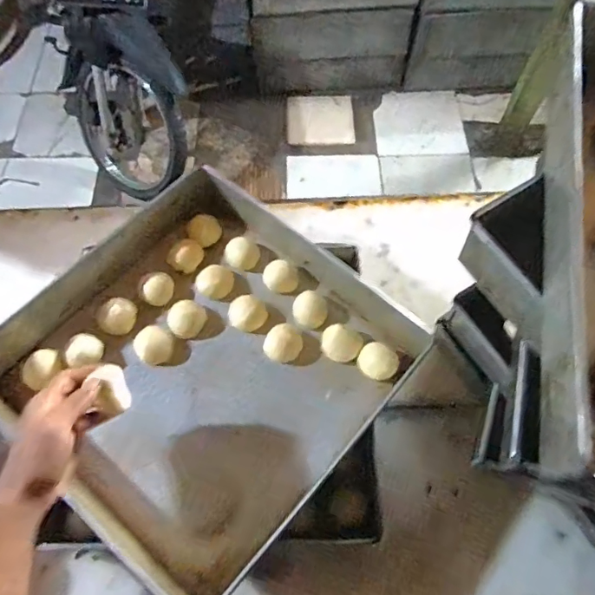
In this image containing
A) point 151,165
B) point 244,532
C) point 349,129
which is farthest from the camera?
point 349,129

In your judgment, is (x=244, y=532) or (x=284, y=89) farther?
(x=284, y=89)

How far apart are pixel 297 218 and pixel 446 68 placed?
170.4 centimetres

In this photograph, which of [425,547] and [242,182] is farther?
[242,182]

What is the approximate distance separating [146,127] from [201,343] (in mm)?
1439

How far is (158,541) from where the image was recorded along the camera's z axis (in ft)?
1.74

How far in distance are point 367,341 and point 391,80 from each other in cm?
190.6

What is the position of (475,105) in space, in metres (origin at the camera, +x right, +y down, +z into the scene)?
(0.788, -0.845, 2.185)

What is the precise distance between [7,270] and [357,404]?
0.58 metres

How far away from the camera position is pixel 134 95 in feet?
5.85

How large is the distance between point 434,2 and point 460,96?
388mm

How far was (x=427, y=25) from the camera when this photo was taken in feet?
6.80

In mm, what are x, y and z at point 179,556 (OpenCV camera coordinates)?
(-133, 291, 527)

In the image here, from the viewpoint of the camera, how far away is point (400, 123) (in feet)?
7.15

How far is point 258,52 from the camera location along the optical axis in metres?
2.13

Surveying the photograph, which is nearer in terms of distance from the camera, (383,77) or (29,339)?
(29,339)

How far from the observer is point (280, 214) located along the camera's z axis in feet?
2.72

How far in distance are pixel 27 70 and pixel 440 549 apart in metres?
2.70

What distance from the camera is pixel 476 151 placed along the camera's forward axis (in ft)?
7.34

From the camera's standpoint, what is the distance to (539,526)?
0.62m

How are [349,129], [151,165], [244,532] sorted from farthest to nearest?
[349,129], [151,165], [244,532]

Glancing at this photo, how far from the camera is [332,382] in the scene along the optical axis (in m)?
0.63

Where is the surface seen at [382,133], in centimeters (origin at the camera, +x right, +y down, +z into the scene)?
(37.1, -71.6, 216.1)
